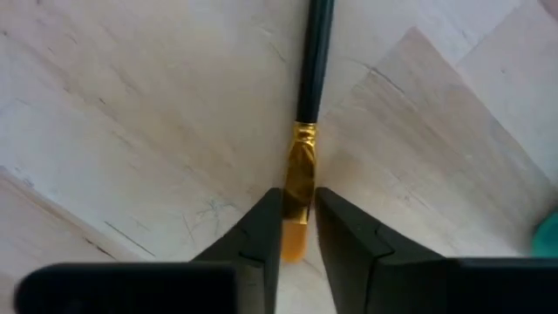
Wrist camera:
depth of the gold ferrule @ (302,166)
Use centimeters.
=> 8.2 cm
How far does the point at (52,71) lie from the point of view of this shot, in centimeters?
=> 6.9 cm
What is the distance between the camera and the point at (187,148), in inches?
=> 3.1 in
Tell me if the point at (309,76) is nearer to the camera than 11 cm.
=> yes
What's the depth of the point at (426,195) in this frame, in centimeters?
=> 8.8 cm
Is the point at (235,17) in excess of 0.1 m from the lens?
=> no
